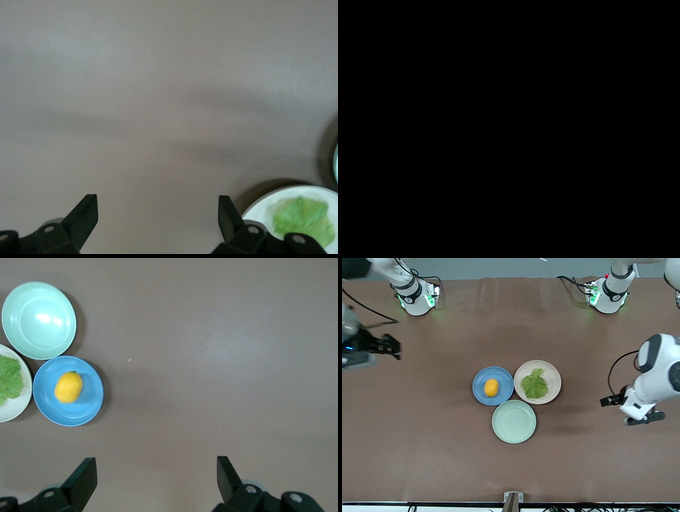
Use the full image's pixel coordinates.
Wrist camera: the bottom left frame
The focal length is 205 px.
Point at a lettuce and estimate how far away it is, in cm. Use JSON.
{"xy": [10, 379], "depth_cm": 56.8}
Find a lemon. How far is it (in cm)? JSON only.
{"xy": [68, 387], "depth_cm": 52.3}
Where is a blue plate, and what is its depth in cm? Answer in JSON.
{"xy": [92, 401], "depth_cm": 58.2}
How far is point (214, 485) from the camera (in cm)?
61.6
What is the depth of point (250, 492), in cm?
10.2
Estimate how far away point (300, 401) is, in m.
0.571
